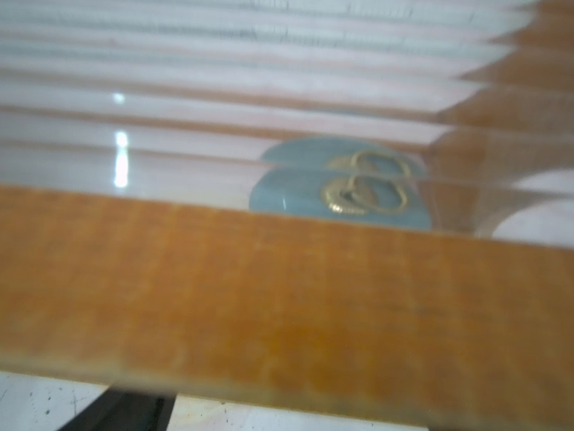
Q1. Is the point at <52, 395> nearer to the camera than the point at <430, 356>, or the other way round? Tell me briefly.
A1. The point at <430, 356>, I think.

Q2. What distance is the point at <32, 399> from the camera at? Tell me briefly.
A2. 6.3 in from the camera.

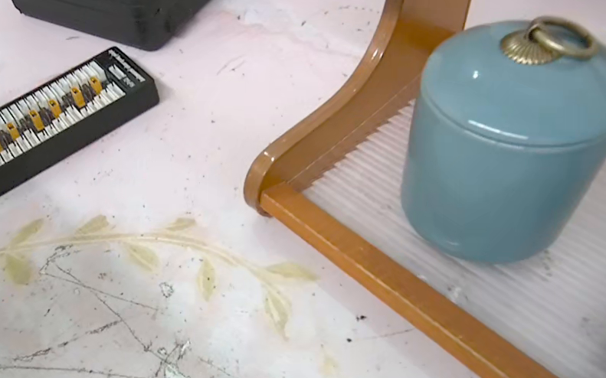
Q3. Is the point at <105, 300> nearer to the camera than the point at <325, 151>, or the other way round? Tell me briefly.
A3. The point at <105, 300>, I think.

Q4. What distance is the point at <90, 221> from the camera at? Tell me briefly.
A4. 12.2 in from the camera.

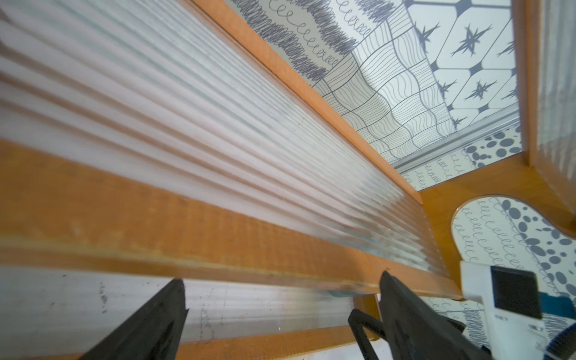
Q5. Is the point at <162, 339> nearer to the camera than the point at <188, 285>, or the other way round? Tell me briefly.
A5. The point at <162, 339>, I think.

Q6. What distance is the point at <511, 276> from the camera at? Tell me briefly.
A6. 6.4 in from the camera.

